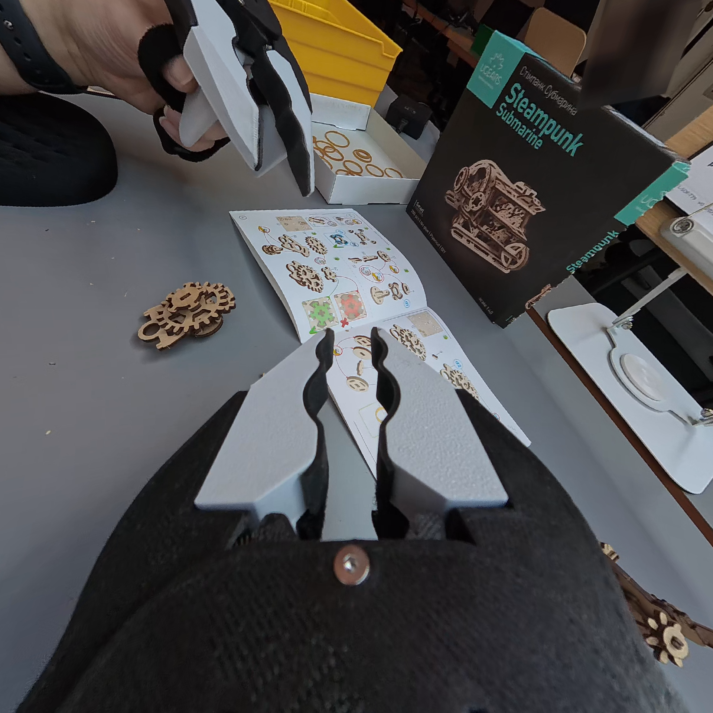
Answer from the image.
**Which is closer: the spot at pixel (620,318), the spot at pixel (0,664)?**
the spot at pixel (0,664)

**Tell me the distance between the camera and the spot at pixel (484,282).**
321 millimetres

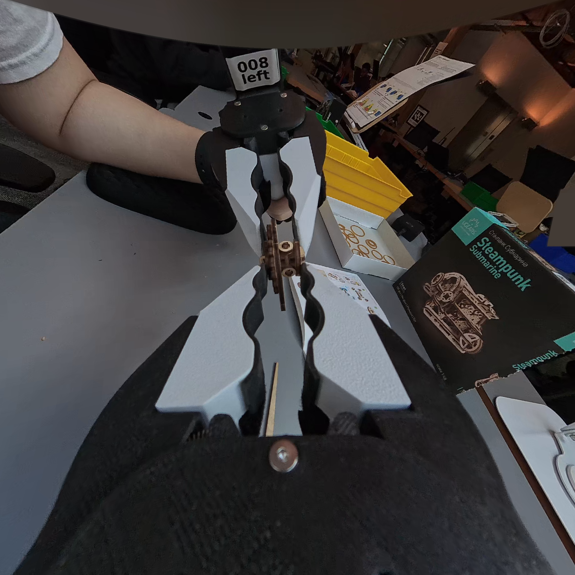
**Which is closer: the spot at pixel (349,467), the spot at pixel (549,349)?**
the spot at pixel (349,467)

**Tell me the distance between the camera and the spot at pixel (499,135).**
4849 millimetres

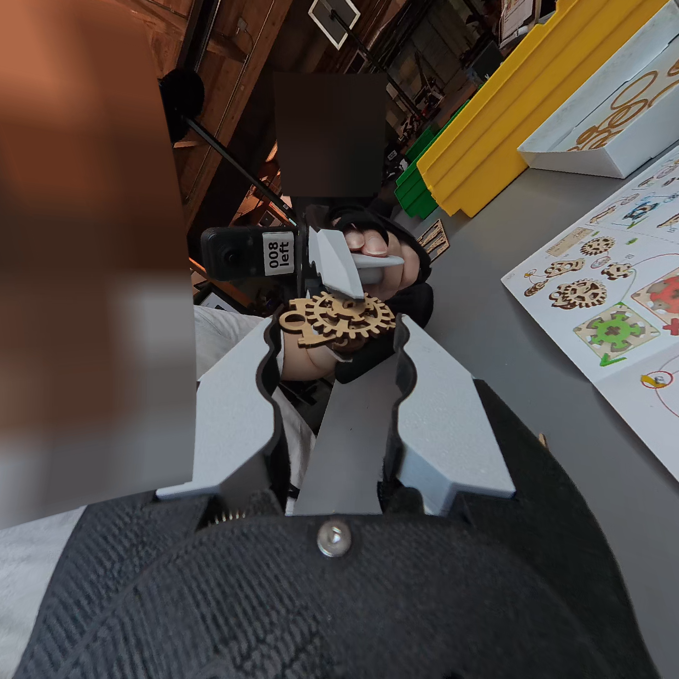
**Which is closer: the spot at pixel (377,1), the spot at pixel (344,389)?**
the spot at pixel (344,389)

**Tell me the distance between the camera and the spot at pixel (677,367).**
125 millimetres

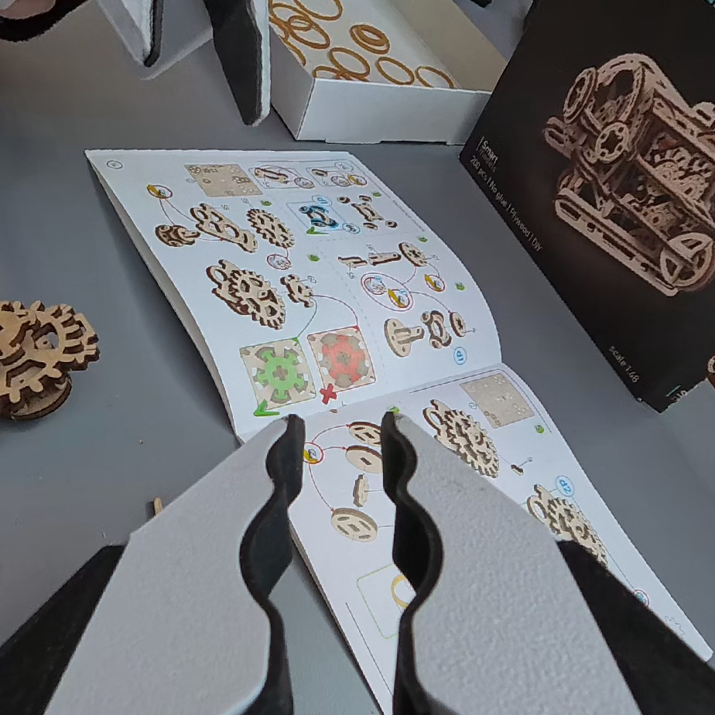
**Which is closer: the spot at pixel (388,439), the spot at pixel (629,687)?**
the spot at pixel (629,687)

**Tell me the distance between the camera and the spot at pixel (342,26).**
467 millimetres

